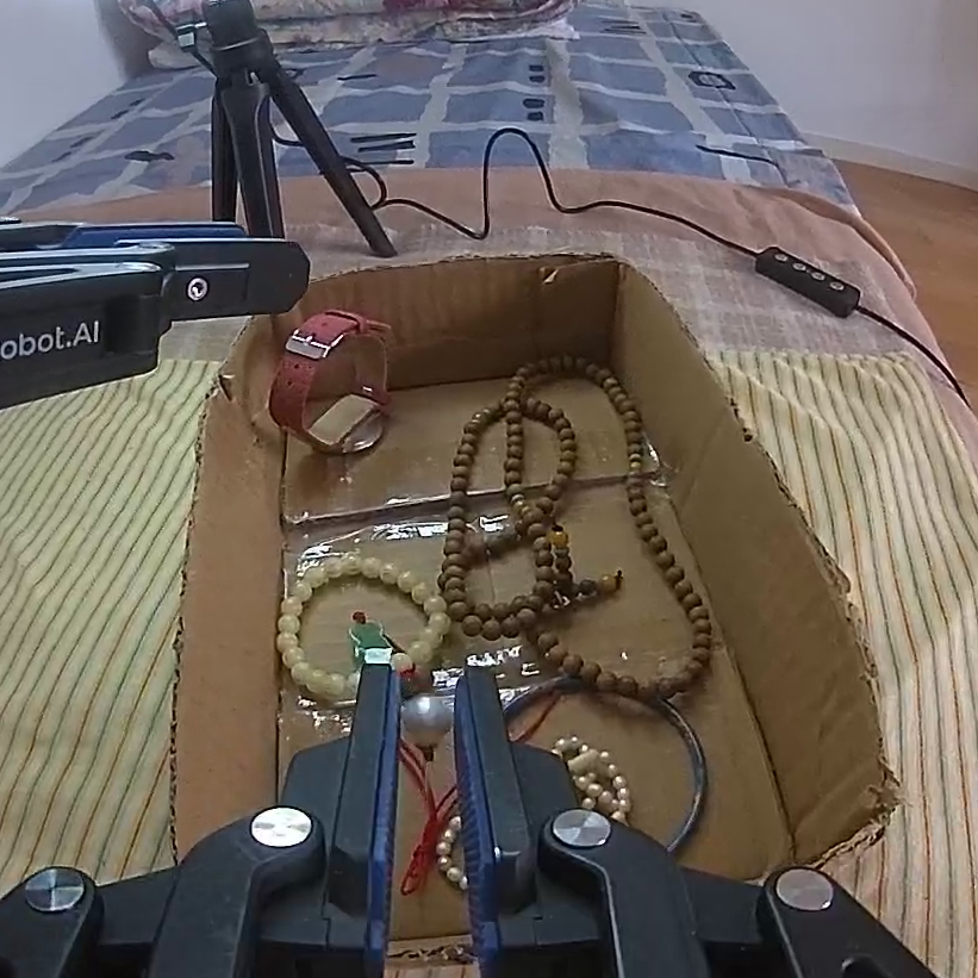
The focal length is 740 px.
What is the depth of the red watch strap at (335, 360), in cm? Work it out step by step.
Actual span ≈ 5.8 cm
Opposite edges: (318, 453), (345, 311)
Span in the image = √((345 − 318)² + (453 − 311)²) = 145 px
Depth = focal length × actual span ÷ span in the image = 740 × 5.8 ÷ 145 = 29.6 cm
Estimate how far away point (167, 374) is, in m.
0.38
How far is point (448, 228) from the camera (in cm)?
47.2
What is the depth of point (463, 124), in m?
0.68
